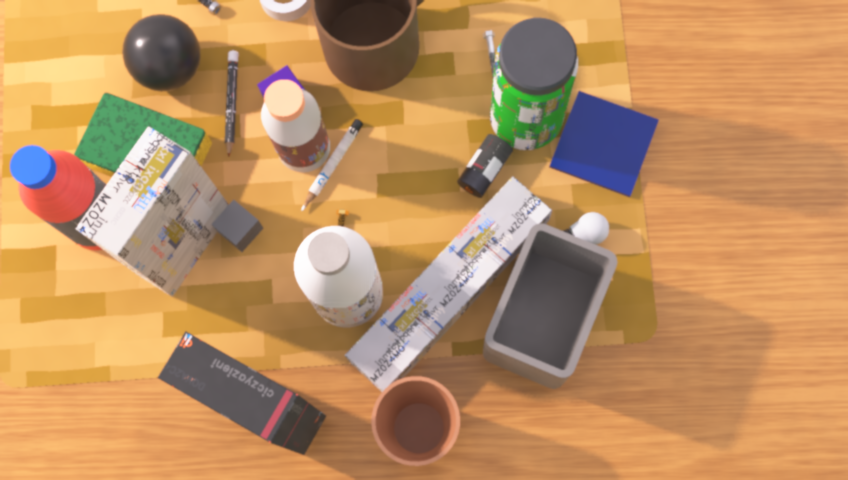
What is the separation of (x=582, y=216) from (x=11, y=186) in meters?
0.50

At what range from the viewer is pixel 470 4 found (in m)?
1.03

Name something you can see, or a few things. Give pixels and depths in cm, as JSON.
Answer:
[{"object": "box", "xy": [448, 286], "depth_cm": 93.8}, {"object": "pen", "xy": [333, 161], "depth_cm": 99.4}]

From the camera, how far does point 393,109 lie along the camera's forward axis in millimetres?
1013

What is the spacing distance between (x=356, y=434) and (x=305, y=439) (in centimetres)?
5.6

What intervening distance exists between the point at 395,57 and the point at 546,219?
18.6cm

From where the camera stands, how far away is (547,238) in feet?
3.00

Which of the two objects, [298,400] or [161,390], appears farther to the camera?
[161,390]

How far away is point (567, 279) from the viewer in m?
0.97

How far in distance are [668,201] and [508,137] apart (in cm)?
15.0

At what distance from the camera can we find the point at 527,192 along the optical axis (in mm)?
954

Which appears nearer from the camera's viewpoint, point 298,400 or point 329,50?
point 298,400

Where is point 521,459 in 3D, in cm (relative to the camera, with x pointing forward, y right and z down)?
(94.1, 8.0, 18.0)

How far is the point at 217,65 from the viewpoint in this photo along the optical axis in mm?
1027

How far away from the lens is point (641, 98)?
39.79 inches

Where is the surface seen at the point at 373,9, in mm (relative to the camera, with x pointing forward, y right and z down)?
(1031, -45, -208)

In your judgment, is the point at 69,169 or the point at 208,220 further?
the point at 208,220

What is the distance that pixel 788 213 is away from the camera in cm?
98.3
